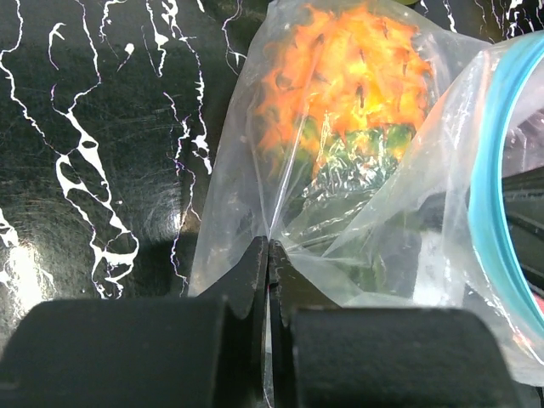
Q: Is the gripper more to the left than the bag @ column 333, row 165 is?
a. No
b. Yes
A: b. Yes
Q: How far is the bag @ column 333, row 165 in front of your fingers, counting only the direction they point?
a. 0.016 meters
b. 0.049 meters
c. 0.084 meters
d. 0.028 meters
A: b. 0.049 meters
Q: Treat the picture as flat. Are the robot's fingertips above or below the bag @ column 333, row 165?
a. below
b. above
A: a. below
